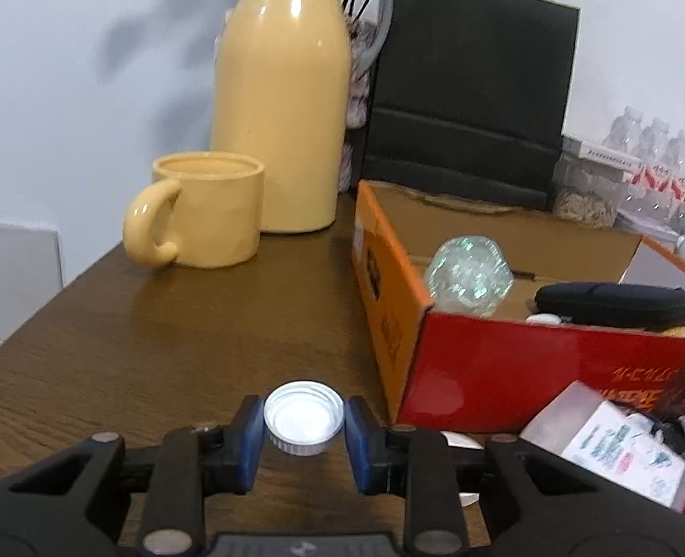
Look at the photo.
I'd like the distance from the camera to the spot at (510,175). In m, please. Leave out the unit. Answer: 0.568
Depth of the white bottle cap at (304,417) from the viewer in m? Leave out the unit. Answer: 0.136
What's the distance to the spot at (521,32) from the camera position in m? Leave out the unit. Answer: 0.496
What distance separates the yellow thermos at (292,101) from the camera in m? Leave out the unit. Answer: 0.399
What's the camera's distance to the red cardboard box at (551,373) in m? Leave out the unit. Answer: 0.207
does the spot at (133,122) sit further than 0.3 m away from the lens
(Y/N) Answer: Y
If I'm looking through this camera, how far away is the spot at (269,72) in m? Leave out the unit. Answer: 0.384
